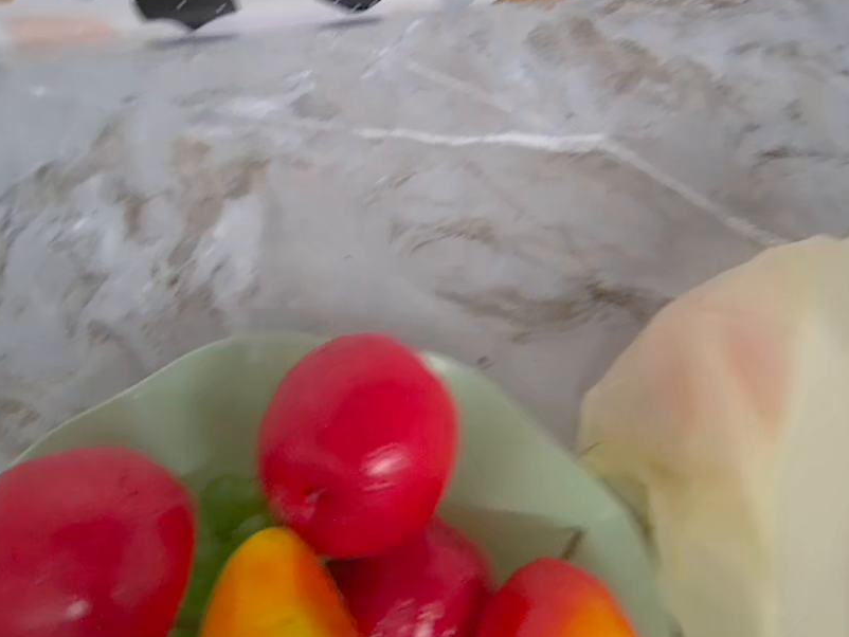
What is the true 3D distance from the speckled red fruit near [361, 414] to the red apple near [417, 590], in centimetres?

5.9 centimetres

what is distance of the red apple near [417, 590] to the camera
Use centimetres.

21.7 centimetres

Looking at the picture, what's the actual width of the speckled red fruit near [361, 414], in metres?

0.058 metres

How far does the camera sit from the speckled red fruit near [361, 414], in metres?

0.199 metres

